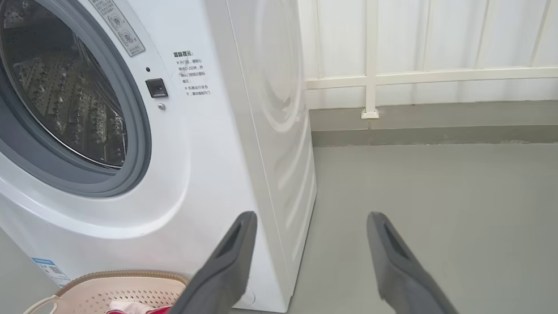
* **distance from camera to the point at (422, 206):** 70cm
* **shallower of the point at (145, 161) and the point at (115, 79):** the point at (115, 79)
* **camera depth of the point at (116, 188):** 45cm
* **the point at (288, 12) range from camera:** 51cm
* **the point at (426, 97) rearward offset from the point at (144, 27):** 78cm
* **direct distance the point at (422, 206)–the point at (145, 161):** 65cm
